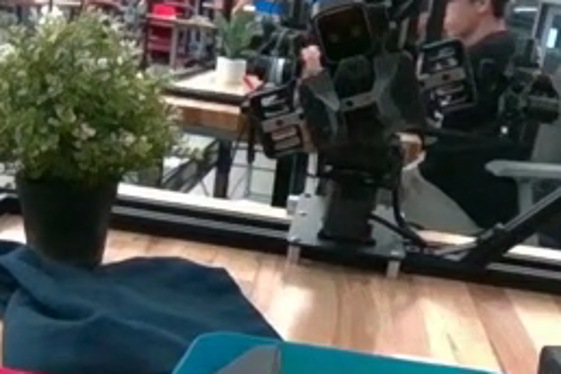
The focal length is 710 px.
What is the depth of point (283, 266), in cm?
73.6
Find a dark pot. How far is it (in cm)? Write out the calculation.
Location: (66, 207)
Edges: (25, 221), (107, 225)
Span in the image = √((107 − 25)² + (225 − 221)²) = 82 px
True span ≈ 6.9 cm
Depth = focal length × true span ÷ span in the image = 710 × 6.9 ÷ 82 = 59.7 cm
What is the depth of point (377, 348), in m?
0.585
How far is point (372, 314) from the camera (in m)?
0.651
